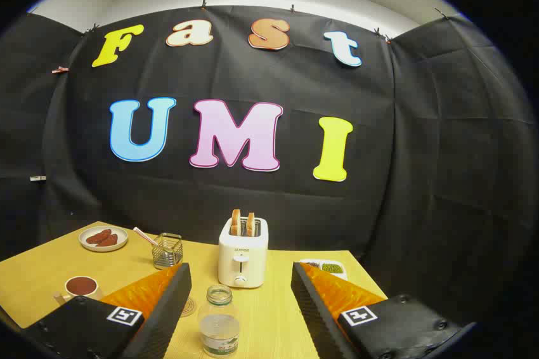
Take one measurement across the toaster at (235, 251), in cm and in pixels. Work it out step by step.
Physical span: about 10.8 cm
Edge pixels: (219, 251), (266, 253)
Span in pixels = sqrt((266 - 219)^2 + (253 - 251)^2) = 47 px
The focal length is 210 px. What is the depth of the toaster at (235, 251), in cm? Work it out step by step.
Distance = focal length * physical span / span in pixels = 210 * 10.8 / 47 = 48.3 cm
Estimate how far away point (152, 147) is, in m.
0.778
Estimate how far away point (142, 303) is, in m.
0.082
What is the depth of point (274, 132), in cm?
76.9
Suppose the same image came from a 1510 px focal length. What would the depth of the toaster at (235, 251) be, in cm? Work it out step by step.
Distance = focal length * physical span / span in pixels = 1510 * 10.8 / 47 = 347.0 cm
